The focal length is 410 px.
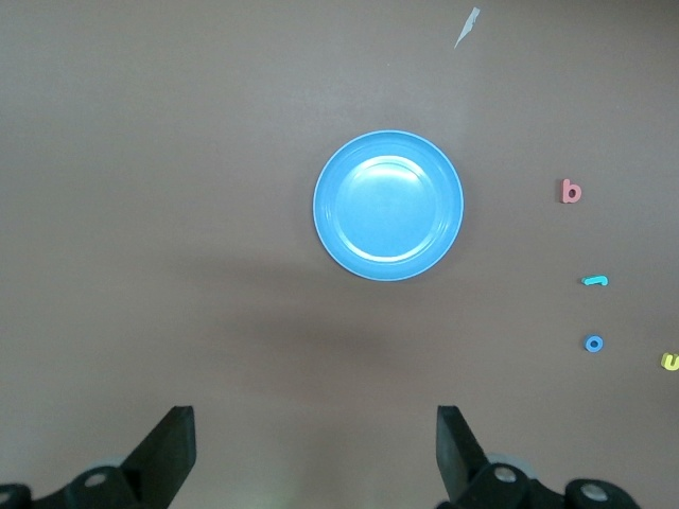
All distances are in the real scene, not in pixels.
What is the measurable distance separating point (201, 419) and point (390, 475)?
0.302m

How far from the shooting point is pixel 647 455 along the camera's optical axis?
2.075 ft

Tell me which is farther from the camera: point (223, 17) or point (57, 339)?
point (57, 339)

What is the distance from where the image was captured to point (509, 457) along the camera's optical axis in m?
0.628

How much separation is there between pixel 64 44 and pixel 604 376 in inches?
34.53

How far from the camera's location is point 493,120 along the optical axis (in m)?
0.544

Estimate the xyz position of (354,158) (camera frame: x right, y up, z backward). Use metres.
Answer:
(0.016, 0.132, -0.540)

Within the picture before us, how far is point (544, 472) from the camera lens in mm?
635

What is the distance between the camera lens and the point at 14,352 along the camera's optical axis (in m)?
0.591

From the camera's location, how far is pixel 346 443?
621mm

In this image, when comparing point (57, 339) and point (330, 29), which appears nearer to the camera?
point (330, 29)

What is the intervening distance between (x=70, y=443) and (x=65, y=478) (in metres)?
0.060

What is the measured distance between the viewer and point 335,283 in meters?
0.579

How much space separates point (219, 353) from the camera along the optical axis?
1.950 feet

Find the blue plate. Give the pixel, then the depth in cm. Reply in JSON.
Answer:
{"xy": [388, 205], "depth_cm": 55.7}

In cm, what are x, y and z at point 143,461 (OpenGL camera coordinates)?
(-5.6, -5.7, -11.4)

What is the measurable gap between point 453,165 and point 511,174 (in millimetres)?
81
